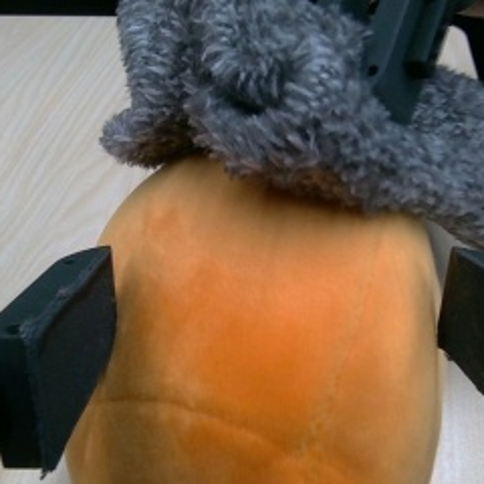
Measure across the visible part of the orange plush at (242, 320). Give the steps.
True size ≈ 6.7 cm
Edges: (119, 320), (434, 320)
Size in the image = 434 - 119 = 315 px
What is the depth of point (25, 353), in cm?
6.2
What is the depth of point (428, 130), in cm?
11.8
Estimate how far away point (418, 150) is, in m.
0.104
